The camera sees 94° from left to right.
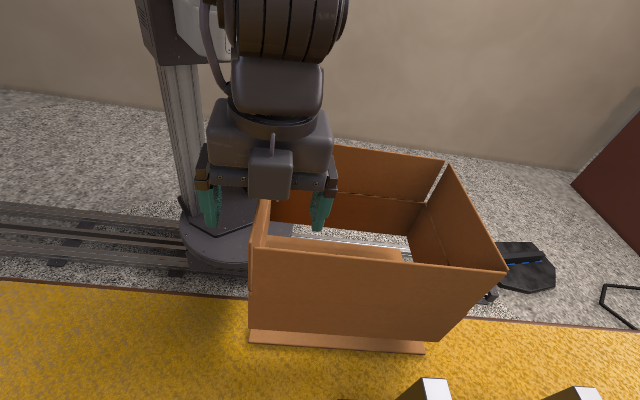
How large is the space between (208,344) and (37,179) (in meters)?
1.676

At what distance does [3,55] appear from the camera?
1.845m

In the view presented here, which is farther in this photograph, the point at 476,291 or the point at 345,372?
the point at 345,372

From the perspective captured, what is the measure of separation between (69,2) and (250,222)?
1.716m

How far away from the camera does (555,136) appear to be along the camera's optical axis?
2230 millimetres

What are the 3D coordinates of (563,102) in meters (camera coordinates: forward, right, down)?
(2.051, 1.678, -0.672)

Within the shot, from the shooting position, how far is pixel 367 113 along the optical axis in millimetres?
2105

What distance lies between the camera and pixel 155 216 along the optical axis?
141.4 cm

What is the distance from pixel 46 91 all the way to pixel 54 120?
14.34 inches

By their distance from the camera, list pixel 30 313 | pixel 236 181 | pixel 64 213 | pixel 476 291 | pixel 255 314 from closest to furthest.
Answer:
pixel 236 181 < pixel 476 291 < pixel 255 314 < pixel 30 313 < pixel 64 213

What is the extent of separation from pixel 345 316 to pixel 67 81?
2509 mm

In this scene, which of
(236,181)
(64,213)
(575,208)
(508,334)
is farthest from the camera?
(575,208)

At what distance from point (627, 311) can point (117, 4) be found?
3.123 metres

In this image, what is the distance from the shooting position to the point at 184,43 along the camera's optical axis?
28.06 inches

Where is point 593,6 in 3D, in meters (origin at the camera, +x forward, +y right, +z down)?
(1.672, 1.536, -1.087)

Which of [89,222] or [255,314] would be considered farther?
[89,222]

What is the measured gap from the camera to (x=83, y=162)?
5.246 ft

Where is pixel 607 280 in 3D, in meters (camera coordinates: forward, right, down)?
(1.602, 1.547, 0.433)

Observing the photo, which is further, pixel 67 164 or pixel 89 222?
pixel 67 164

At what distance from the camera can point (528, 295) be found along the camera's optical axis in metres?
1.437

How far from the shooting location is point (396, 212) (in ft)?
1.539

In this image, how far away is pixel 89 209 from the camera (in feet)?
4.528

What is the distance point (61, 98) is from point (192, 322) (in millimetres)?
2416
